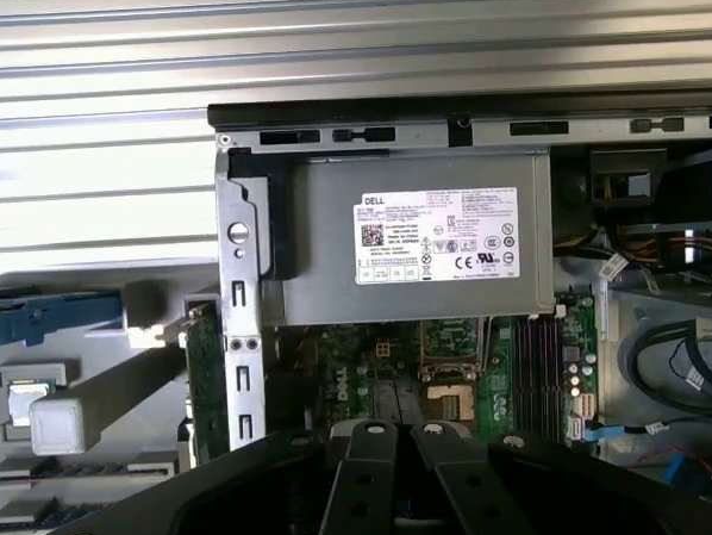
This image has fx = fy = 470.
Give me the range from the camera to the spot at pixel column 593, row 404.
Along the camera's viewing axis, the spot at pixel column 593, row 404 is 358 mm out.
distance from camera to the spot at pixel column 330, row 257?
Along the camera's viewing axis, the spot at pixel column 330, row 257 is 222 mm out.
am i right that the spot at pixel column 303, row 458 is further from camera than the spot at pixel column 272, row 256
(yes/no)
no
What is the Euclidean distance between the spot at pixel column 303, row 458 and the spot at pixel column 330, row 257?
The real-world distance between the spot at pixel column 303, row 458 and the spot at pixel column 330, row 257 is approximately 126 mm.
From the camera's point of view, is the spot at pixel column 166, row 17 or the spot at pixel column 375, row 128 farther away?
Looking at the spot at pixel column 375, row 128 and the spot at pixel column 166, row 17, the one further back is the spot at pixel column 166, row 17.
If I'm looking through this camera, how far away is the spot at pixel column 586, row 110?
The depth of the spot at pixel column 586, row 110 is 208 mm.
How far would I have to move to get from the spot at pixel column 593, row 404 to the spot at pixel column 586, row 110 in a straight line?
distance from the spot at pixel column 593, row 404 to the spot at pixel column 586, row 110 is roughly 244 mm
